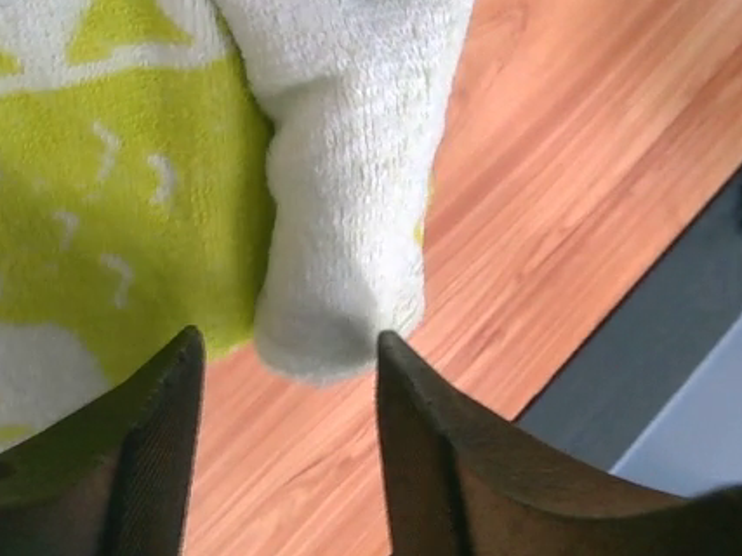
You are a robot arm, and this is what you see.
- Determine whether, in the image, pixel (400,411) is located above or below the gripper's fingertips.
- Below.
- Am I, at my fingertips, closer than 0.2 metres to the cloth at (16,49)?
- Yep.
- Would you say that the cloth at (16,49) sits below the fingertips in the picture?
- Nope.
